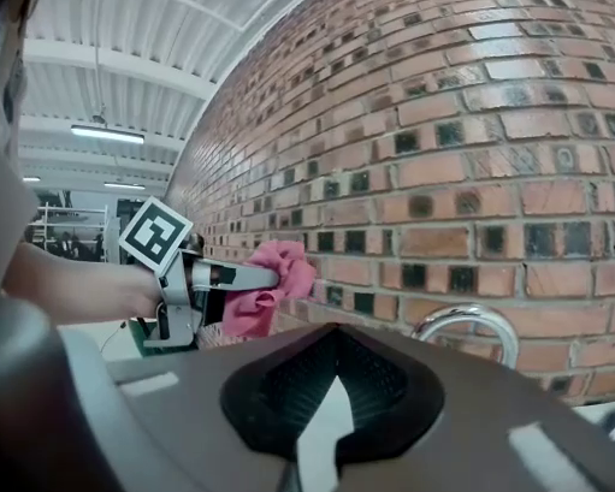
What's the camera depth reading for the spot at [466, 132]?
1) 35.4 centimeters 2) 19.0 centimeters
2
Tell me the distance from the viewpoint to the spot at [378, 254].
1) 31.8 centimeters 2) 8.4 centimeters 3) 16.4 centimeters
1
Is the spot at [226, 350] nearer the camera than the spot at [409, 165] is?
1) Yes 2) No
1
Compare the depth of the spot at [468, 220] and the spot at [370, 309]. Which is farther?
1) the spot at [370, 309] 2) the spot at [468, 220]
1
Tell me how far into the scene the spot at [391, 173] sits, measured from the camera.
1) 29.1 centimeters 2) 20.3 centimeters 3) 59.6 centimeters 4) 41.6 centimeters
1
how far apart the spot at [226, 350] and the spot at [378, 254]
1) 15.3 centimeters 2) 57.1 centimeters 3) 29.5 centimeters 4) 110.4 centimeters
3
